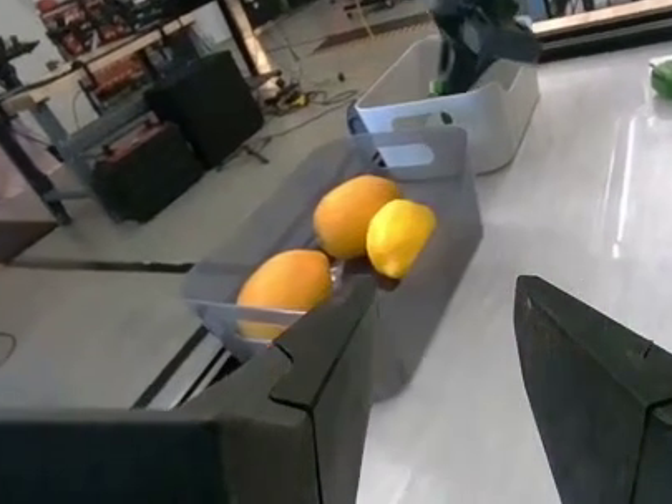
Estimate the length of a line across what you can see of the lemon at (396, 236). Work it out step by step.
Actual span ≈ 5.5 cm
Endpoints: (379, 272), (414, 202)
Span in the image = sqrt((414 - 379)^2 + (272 - 202)^2) = 78 px
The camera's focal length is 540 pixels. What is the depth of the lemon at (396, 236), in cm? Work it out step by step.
Distance from the camera = focal length * actual span / span in the image = 540 * 5.5 / 78 = 38.1 cm
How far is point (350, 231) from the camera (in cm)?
40.6
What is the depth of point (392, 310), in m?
0.295
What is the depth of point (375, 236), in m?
0.370
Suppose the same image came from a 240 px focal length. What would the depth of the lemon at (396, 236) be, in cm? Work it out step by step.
Distance from the camera = focal length * actual span / span in the image = 240 * 5.5 / 78 = 16.9 cm
